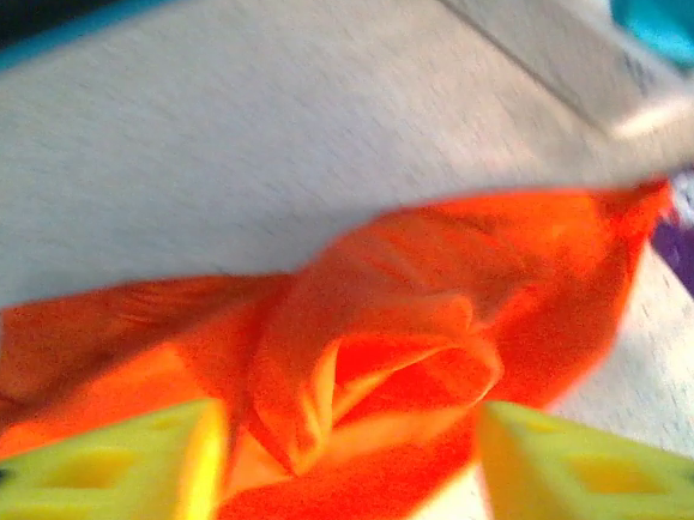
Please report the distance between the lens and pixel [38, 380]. 12.4 in
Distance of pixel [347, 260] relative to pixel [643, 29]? 10.0 in
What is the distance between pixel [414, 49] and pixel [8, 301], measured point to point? 15.6 in
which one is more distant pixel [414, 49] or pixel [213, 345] pixel [414, 49]
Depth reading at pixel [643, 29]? 12.1 in
